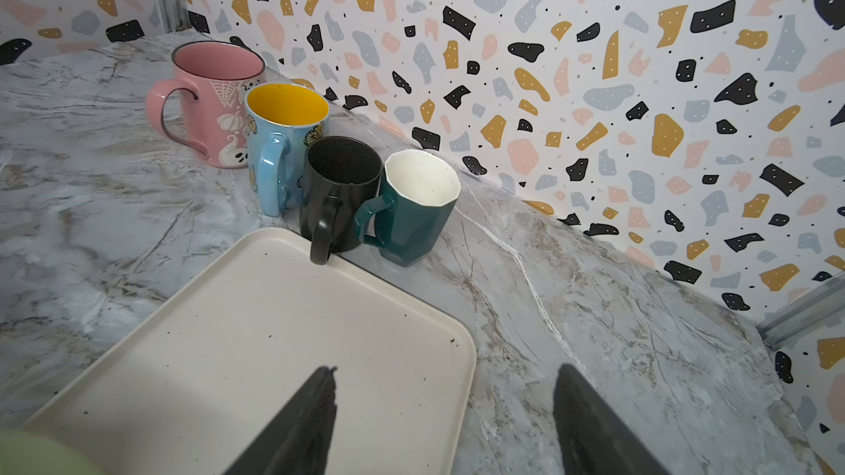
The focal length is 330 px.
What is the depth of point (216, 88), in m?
0.346
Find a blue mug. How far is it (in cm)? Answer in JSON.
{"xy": [287, 112], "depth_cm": 39.5}
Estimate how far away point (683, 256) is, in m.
0.562
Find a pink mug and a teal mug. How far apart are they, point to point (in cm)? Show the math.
Pink mug: pixel (219, 69), depth ≈ 40.0 cm
Teal mug: pixel (411, 207), depth ≈ 32.1 cm
Gap in the image plane ≈ 28.6 cm
Depth gap = 40.0 - 32.1 = 7.9 cm
Distance = sqrt(gap in the image plane^2 + depth gap^2) = sqrt(28.6^2 + 7.9^2) = 29.7 cm
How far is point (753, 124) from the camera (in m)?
0.440
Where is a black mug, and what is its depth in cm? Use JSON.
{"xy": [343, 169], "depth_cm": 39.0}
